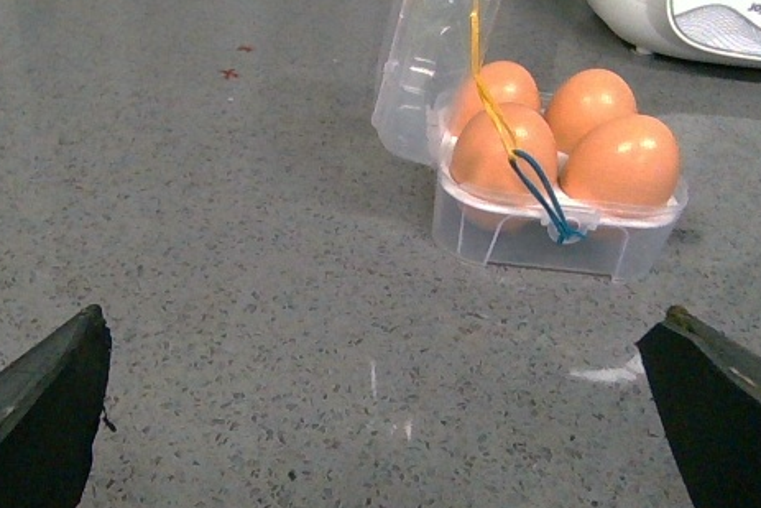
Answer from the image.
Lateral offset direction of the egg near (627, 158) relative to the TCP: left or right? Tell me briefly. Right, as far as I can tell.
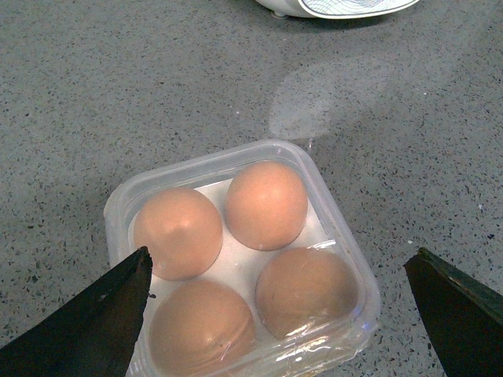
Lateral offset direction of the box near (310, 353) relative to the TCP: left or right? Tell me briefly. Right, as far as I can tell.
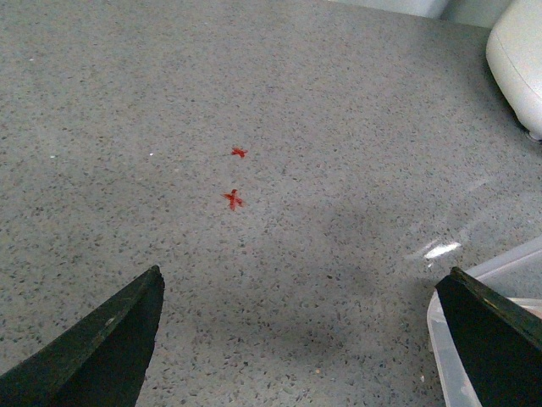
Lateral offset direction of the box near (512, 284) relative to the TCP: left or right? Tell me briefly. Right, as far as I can tell.
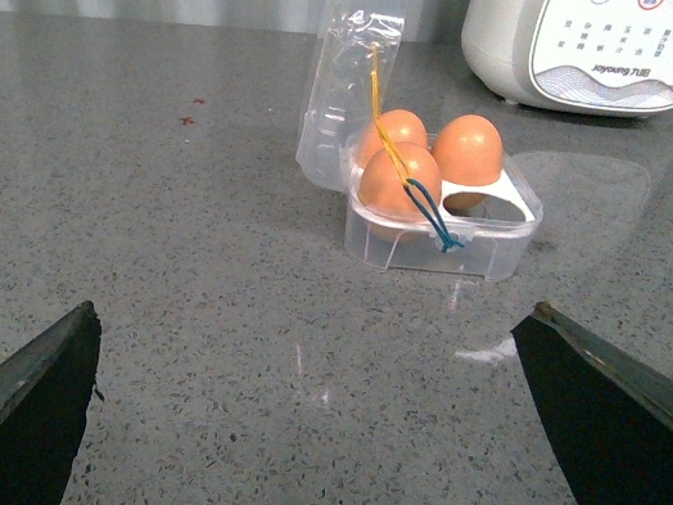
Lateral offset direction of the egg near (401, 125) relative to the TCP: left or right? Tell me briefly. Right, as far as I can tell.
